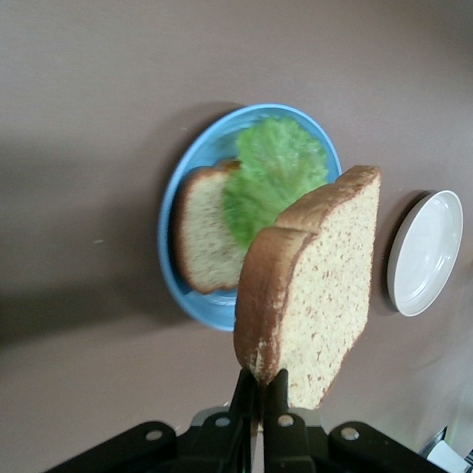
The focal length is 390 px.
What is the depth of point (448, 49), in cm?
51.8
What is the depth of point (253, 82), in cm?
32.3
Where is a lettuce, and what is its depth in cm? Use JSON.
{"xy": [282, 160], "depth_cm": 32.1}
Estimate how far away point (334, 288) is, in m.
0.173
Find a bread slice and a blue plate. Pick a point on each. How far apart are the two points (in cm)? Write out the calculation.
Bread slice: pixel (209, 257), depth ≈ 31.1 cm
Blue plate: pixel (214, 309), depth ≈ 34.2 cm
Offset across the image ≈ 4.7 cm
Depth offset = 34.2 - 31.1 = 3.1 cm
Distance = √(offset across the image² + depth offset²) = √(4.7² + 3.1²) = 5.6 cm
